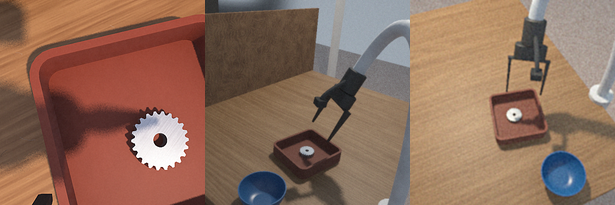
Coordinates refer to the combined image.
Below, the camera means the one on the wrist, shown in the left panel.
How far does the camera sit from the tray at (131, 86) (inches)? 9.2
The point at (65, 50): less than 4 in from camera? Nope.
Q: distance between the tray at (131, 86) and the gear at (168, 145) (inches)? 2.8
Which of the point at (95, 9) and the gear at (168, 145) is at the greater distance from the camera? point at (95, 9)
